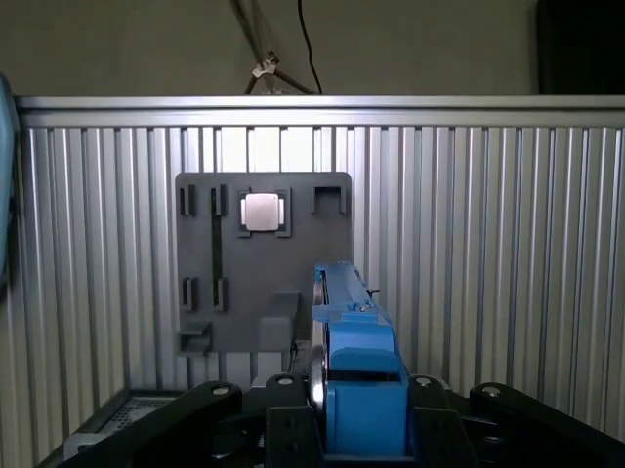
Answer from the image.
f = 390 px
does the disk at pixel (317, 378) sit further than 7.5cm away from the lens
Yes

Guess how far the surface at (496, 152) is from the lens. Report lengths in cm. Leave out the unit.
45.6

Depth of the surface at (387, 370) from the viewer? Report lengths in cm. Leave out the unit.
11.5

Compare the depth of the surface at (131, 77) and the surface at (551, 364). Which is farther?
surface at (131, 77)

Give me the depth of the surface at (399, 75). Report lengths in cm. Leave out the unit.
123.0

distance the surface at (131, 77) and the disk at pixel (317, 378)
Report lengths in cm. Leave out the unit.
139.0

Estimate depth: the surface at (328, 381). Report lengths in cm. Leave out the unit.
11.2

